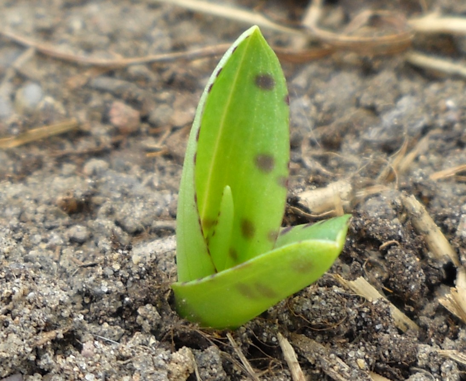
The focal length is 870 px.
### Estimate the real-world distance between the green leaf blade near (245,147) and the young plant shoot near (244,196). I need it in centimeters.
0.7 cm

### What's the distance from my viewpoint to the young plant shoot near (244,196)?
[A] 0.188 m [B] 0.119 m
[B] 0.119 m

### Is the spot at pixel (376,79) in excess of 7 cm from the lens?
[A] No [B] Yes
[B] Yes

